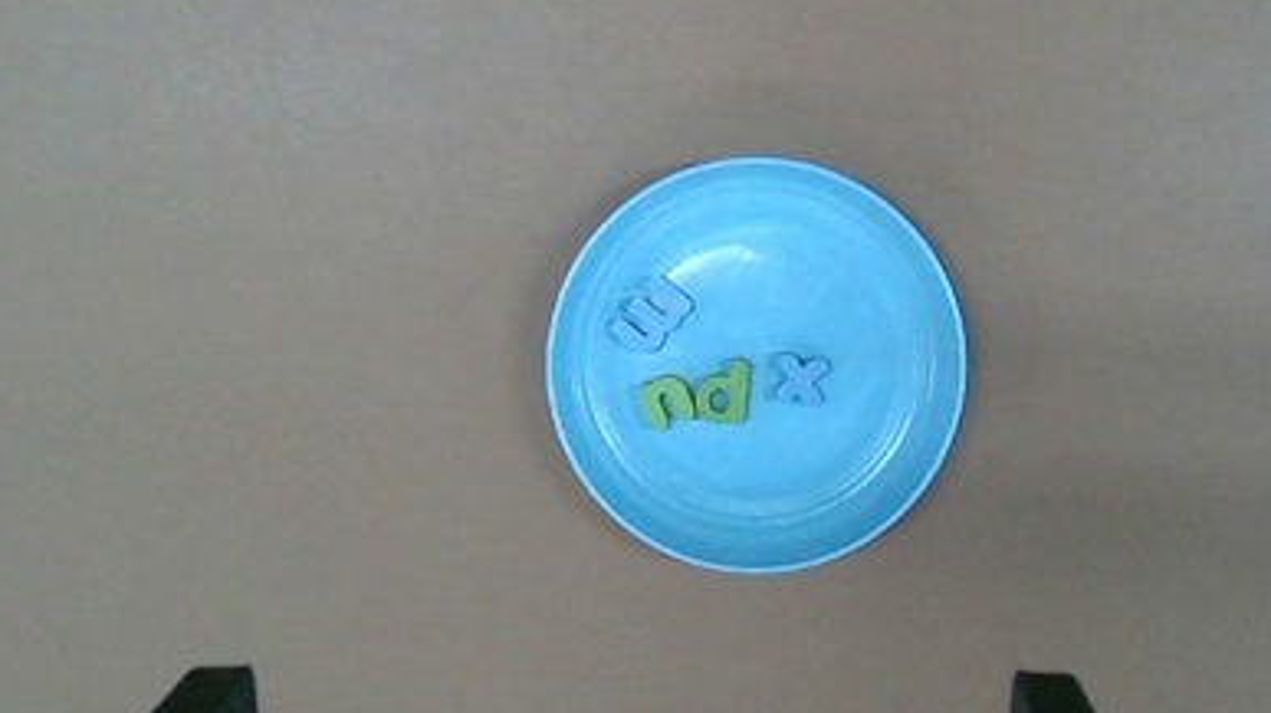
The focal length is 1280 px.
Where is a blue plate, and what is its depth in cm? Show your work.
Location: (757, 333)
Edge pixels: (550, 364), (963, 364)
Apparent size = 963 - 550 = 413 px
True size ≈ 19.8 cm
Depth = focal length * true size / apparent size = 1280 * 19.8 / 413 = 61.4 cm
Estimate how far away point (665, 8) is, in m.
0.62
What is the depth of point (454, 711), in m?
0.64
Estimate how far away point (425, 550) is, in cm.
63.7
